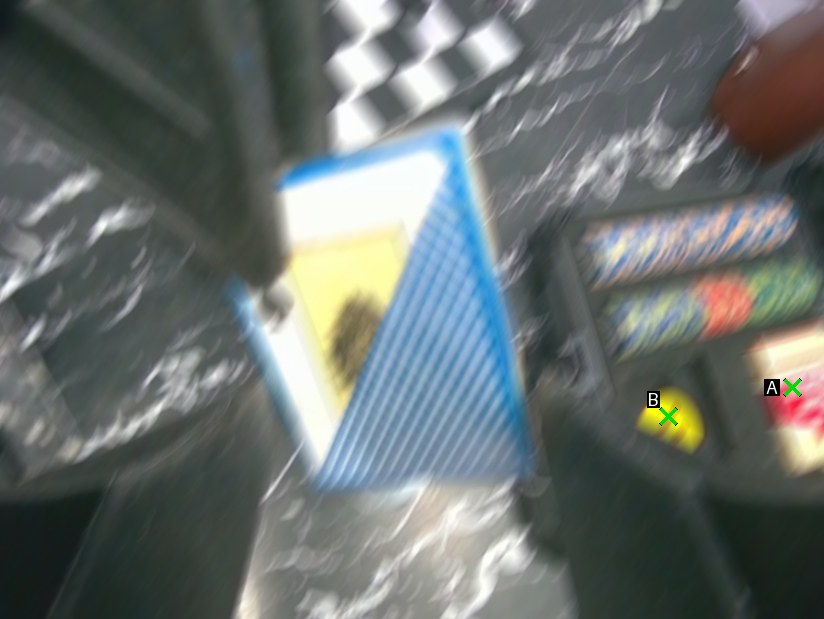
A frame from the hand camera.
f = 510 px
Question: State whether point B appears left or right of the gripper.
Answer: right

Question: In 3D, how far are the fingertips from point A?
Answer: 33.9 centimetres

